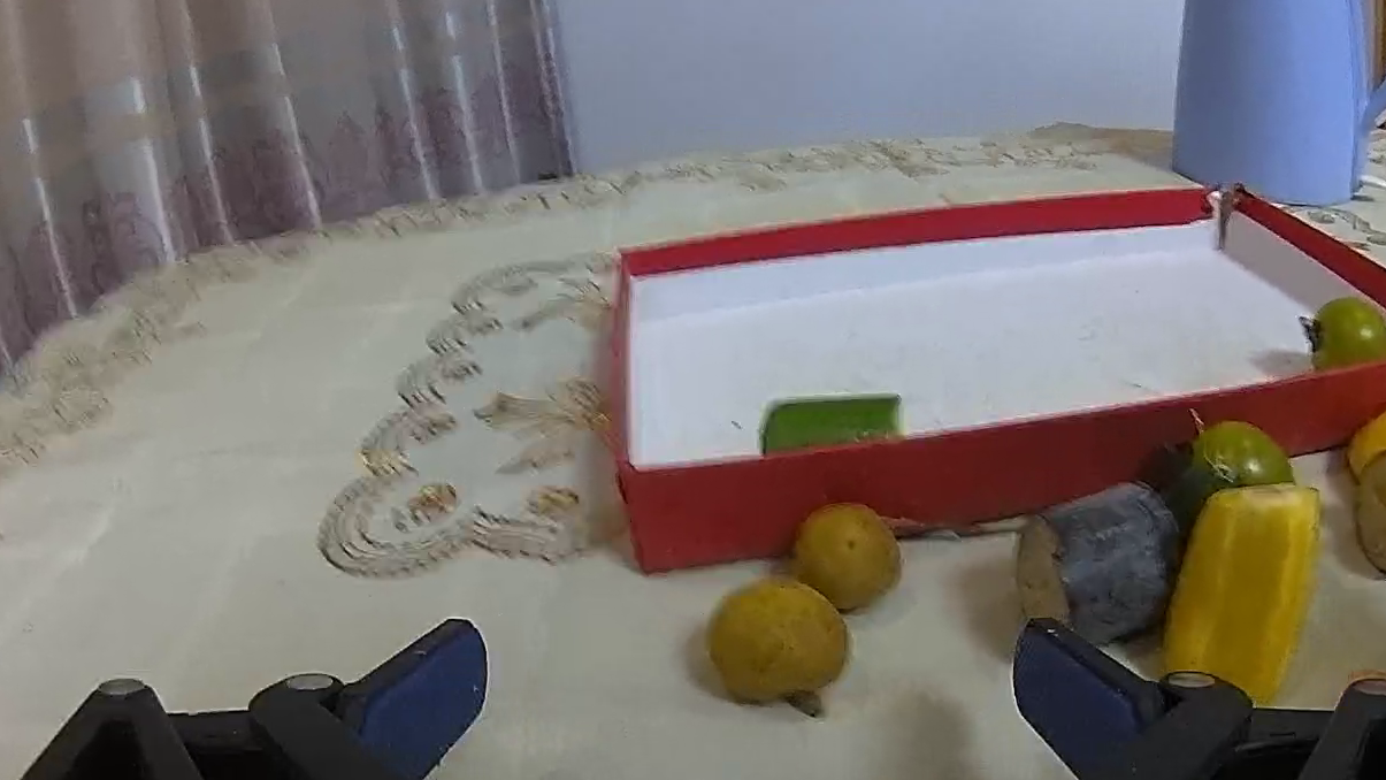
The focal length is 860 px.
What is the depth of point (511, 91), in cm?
131.7
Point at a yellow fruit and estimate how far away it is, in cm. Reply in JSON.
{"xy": [845, 552], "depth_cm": 20.7}
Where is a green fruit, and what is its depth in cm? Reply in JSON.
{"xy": [1349, 329], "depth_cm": 26.3}
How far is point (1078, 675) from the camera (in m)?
0.110
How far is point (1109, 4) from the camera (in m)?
1.052
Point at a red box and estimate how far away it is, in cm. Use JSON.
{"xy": [730, 506], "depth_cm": 22.4}
